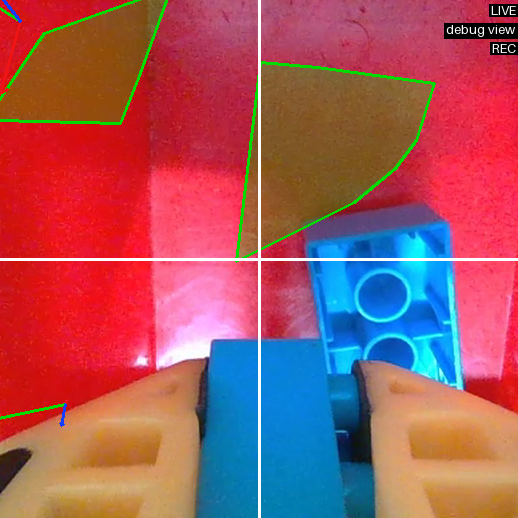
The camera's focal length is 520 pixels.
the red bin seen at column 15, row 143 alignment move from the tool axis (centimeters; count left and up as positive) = 3.8, 4.7
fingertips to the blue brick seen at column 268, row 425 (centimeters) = 2.4
